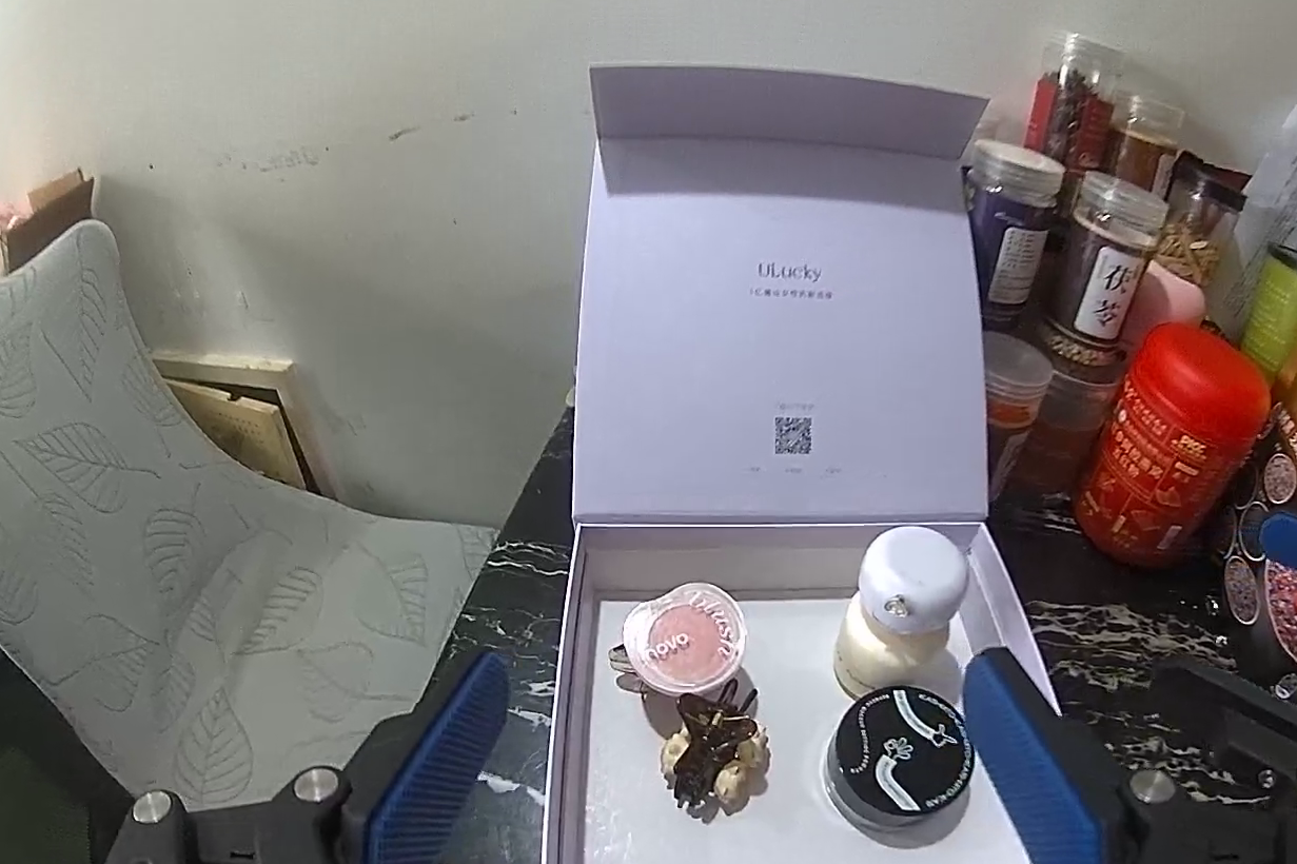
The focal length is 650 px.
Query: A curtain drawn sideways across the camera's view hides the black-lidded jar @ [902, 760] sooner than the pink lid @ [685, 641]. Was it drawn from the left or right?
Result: right
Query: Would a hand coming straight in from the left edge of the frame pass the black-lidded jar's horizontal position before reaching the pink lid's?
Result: no
